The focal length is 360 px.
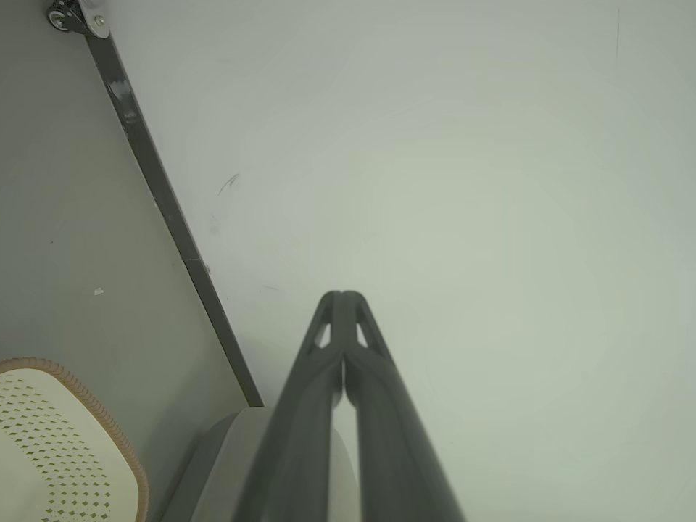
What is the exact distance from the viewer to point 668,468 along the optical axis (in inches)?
38.75

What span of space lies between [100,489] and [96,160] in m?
0.497

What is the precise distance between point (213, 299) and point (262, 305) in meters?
0.119

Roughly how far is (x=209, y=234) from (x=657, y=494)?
154.0 centimetres

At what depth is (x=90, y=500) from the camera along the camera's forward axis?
0.427m

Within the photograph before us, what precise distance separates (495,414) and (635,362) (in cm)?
34.6

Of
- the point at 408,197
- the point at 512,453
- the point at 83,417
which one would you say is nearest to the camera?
the point at 83,417

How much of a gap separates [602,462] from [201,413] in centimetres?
110.3

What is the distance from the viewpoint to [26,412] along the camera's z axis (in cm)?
37.1

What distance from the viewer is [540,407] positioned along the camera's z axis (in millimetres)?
885

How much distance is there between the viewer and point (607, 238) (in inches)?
25.66

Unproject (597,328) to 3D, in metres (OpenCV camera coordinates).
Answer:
(0.536, 0.147, 0.749)

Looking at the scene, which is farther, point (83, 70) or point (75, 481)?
point (83, 70)

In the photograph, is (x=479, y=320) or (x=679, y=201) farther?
(x=479, y=320)

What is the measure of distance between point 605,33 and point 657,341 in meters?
0.645

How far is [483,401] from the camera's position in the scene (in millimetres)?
904

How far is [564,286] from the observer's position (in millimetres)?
707

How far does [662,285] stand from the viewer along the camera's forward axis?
68.0cm

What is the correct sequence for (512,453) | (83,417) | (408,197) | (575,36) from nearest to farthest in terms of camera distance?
(83,417) < (575,36) < (408,197) < (512,453)

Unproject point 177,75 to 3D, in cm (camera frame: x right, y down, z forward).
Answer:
(-29.5, -32.1, 59.7)

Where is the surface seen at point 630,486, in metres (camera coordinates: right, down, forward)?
(0.873, 0.696, 1.050)

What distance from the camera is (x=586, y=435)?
3.030ft

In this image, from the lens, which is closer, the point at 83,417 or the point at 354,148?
the point at 83,417
